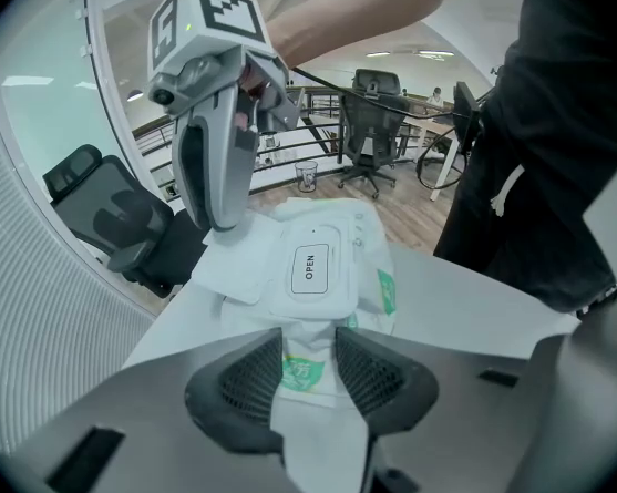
Distance from camera to point (290,116): does it exceed 6.3 centimetres?

Yes.

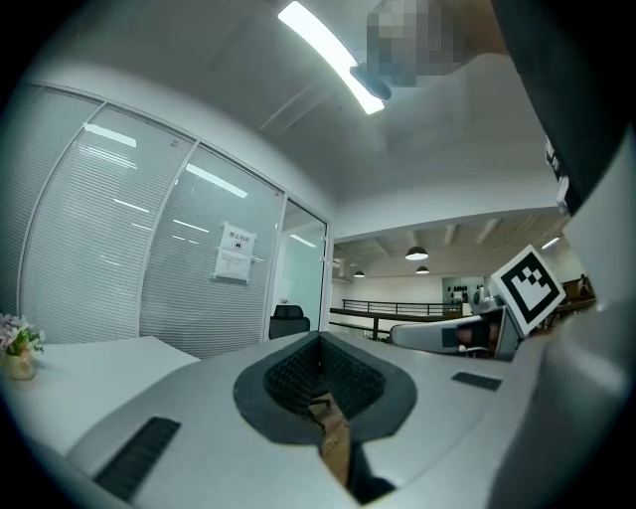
Distance from camera to point (320,184): does it exceed 600 centimetres?

No.

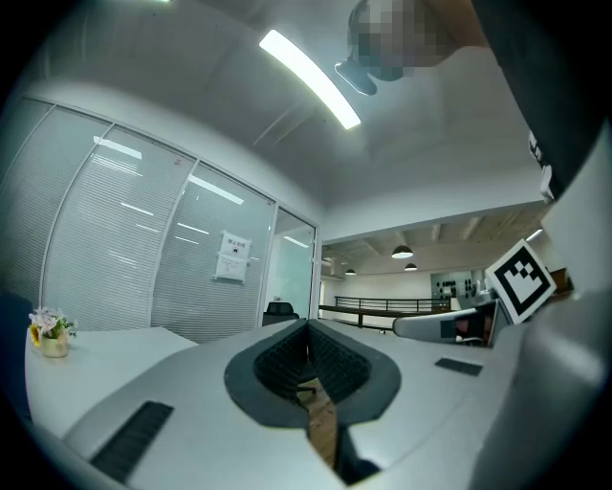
Distance from camera to point (217,262): does it exceed 280 centimetres?

No.

